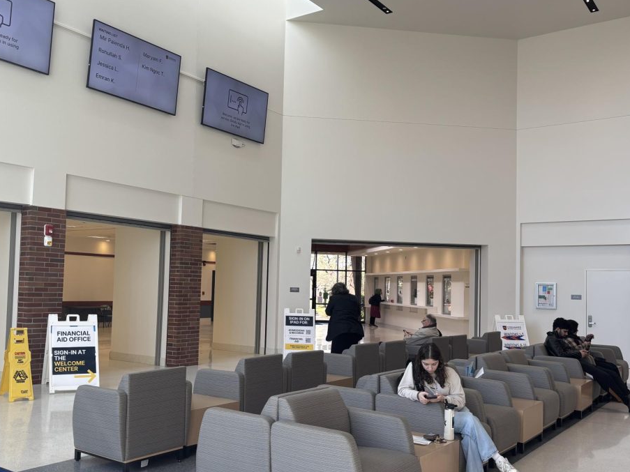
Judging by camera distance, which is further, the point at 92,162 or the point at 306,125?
the point at 306,125

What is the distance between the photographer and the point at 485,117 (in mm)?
13853

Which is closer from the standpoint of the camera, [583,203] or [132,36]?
[132,36]

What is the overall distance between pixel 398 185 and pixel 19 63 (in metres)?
7.98

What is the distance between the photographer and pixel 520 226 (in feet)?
45.6

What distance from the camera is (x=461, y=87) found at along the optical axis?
1377cm

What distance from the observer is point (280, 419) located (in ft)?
12.9

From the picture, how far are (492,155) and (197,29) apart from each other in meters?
6.98

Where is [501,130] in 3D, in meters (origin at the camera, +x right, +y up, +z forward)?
(4.11, 2.32, 13.91)

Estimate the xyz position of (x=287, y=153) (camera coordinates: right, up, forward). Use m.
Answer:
(-0.58, 1.71, 12.67)

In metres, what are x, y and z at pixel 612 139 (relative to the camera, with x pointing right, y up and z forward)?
(6.04, 1.95, 12.97)

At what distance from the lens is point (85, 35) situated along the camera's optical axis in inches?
341

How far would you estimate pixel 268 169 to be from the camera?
12259 millimetres

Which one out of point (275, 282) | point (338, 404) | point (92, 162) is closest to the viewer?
point (338, 404)

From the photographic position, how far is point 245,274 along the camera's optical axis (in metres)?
12.7

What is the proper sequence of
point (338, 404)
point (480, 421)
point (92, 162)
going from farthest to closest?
point (92, 162)
point (480, 421)
point (338, 404)

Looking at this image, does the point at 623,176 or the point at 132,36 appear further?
the point at 623,176

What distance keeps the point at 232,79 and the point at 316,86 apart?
2.37m

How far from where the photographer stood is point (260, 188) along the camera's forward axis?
39.5 feet

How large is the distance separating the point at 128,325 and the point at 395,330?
13.7 meters

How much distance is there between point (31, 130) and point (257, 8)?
5770mm

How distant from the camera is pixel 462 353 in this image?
9874mm

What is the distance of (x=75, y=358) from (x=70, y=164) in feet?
8.90
